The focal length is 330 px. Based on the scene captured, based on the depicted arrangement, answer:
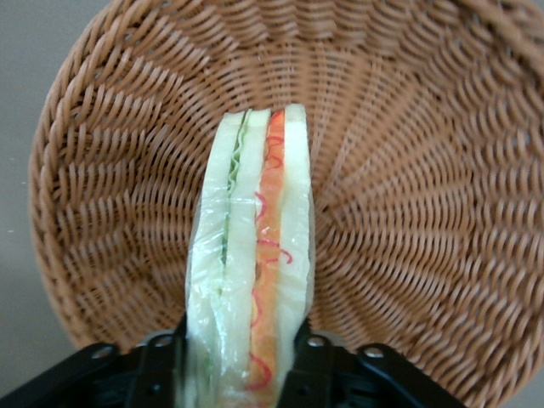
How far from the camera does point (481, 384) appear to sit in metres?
0.186

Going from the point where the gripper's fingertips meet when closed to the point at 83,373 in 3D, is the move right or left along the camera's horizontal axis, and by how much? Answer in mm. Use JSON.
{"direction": "left", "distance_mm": 45}

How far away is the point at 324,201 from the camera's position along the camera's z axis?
0.210 meters

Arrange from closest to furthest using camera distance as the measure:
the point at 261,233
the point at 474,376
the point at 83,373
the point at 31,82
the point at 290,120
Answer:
the point at 83,373
the point at 261,233
the point at 290,120
the point at 474,376
the point at 31,82

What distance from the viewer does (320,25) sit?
0.599 feet

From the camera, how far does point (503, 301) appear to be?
18.9cm

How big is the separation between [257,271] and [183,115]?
0.121 m

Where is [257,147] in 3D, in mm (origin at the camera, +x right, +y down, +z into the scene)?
(-8, -28, 153)

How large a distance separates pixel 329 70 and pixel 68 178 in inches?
6.29

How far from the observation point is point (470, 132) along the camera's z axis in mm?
192

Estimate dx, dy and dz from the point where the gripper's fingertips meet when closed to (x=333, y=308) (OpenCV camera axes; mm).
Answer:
(52, 16, 59)

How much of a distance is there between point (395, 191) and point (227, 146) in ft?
0.367

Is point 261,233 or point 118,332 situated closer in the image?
point 261,233

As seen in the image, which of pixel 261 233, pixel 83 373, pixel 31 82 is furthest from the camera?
pixel 31 82

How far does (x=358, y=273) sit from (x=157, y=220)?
0.137 metres

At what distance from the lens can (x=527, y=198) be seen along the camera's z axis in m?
0.178

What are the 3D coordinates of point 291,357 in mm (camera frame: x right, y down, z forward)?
(6, 55, 122)

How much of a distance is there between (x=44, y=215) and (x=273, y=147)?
0.127 m

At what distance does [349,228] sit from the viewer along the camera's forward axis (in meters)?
0.213

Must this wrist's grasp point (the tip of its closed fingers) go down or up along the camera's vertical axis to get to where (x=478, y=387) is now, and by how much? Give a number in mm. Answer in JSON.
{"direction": "down", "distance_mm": 49}

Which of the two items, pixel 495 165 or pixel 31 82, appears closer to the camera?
pixel 495 165

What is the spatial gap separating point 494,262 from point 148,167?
21.9cm

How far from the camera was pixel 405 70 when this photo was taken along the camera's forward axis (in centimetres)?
19.2

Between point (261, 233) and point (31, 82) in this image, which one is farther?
point (31, 82)

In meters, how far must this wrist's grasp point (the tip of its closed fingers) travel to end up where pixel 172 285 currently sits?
0.081

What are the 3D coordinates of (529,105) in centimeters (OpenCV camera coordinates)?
(12.6, -5.1, 16.3)

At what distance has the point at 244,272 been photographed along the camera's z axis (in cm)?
12.9
